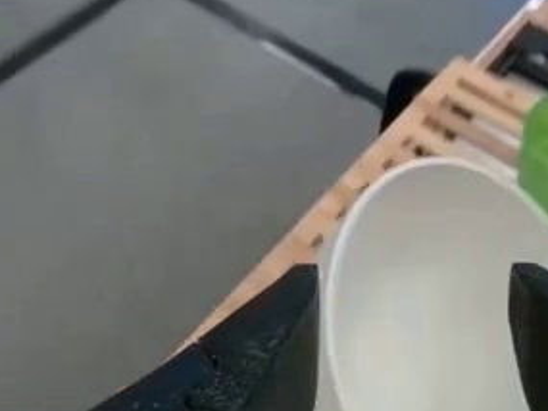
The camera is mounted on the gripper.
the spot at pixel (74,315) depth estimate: 1.47 metres
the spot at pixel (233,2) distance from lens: 2.08 metres
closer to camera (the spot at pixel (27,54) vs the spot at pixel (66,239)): the spot at pixel (66,239)
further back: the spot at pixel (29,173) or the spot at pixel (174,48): the spot at pixel (174,48)
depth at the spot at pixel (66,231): 1.60 metres
